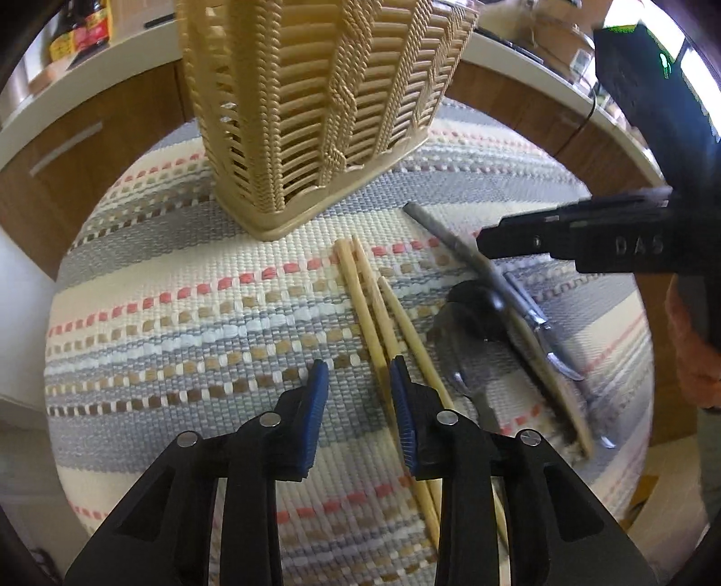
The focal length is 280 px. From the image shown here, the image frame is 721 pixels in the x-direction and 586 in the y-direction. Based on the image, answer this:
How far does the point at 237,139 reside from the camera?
95 millimetres

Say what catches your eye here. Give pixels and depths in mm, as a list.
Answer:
- spoon [473,311]: 151 mm
- knife [455,244]: 173 mm
- woven mat [180,289]: 131 mm
- basket [316,104]: 94 mm

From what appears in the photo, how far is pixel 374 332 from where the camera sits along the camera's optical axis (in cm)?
13.9

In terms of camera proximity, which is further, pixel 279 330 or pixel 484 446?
pixel 279 330

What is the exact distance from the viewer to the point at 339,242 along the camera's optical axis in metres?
0.156

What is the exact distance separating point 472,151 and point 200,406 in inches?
11.60

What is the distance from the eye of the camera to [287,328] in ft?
0.440

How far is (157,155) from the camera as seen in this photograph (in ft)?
0.550

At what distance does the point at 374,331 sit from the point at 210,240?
0.359 feet

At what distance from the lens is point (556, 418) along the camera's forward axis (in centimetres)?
13.5

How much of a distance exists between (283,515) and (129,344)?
121 mm

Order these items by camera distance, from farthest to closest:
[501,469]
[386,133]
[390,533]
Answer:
[386,133] → [390,533] → [501,469]

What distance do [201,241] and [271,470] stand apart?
13.5 cm

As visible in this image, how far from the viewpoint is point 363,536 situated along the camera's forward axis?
0.097 m

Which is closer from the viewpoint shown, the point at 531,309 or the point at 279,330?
the point at 279,330

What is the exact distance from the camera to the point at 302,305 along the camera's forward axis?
0.140 m

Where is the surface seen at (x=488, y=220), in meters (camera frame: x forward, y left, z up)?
(0.191, -0.099, 0.060)

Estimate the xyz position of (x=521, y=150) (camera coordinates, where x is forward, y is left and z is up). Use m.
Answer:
(0.255, -0.193, 0.178)
